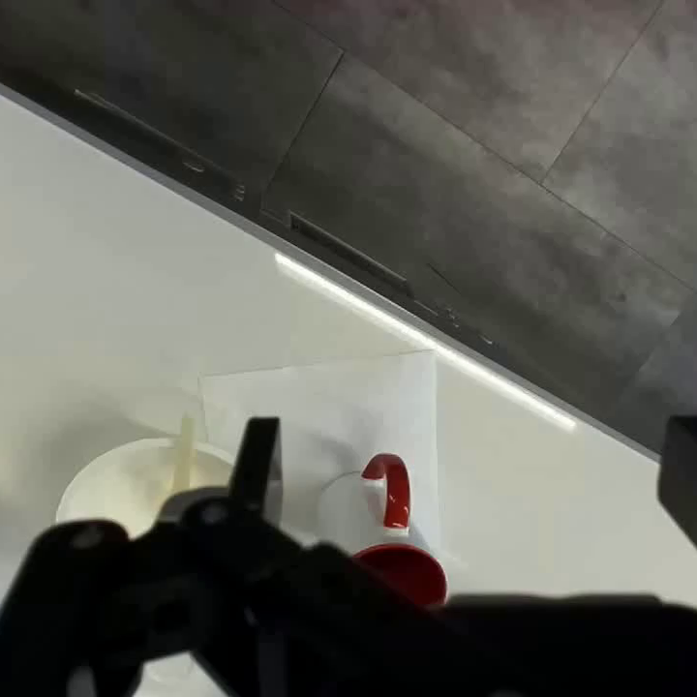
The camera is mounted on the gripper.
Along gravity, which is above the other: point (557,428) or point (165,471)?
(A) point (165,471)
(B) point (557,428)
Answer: A
